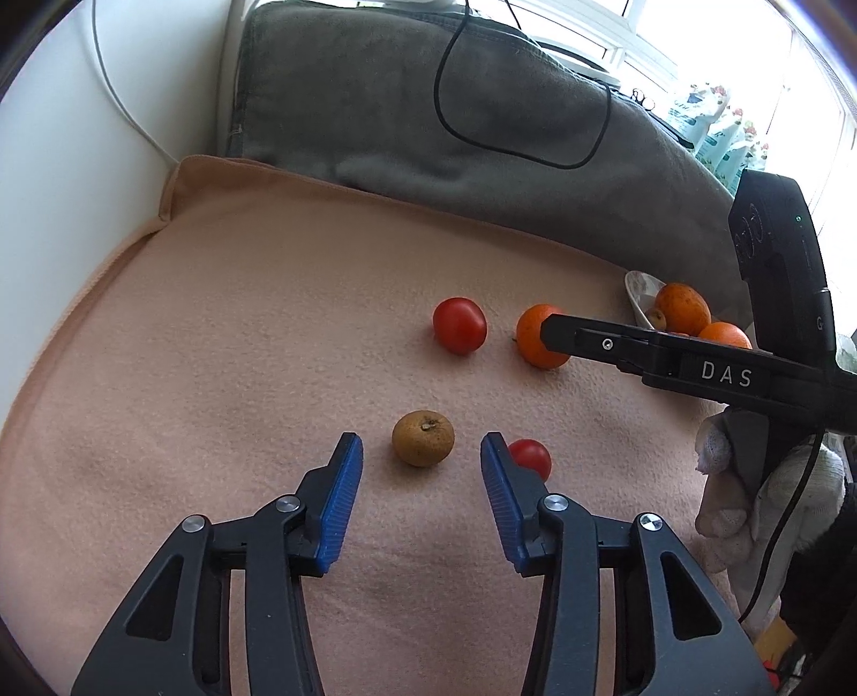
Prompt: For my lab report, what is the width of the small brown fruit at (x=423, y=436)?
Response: Just about 0.026m.

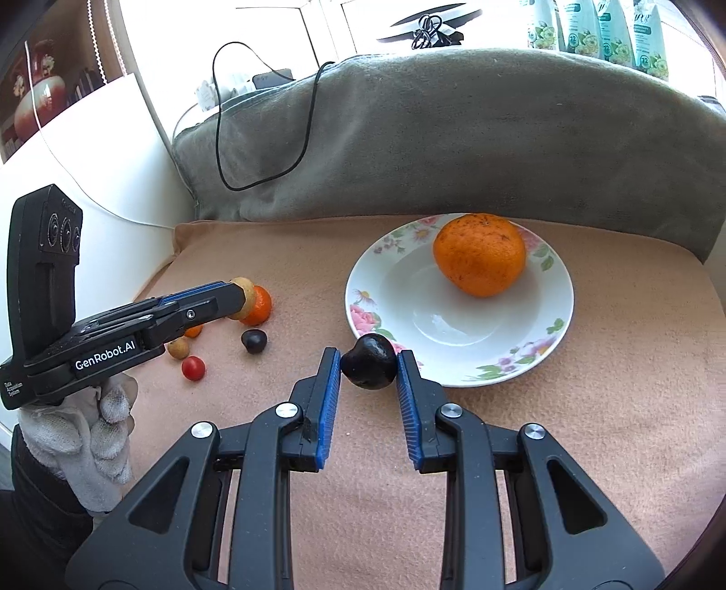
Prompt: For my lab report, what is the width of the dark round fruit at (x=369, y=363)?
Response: Just about 0.024m.

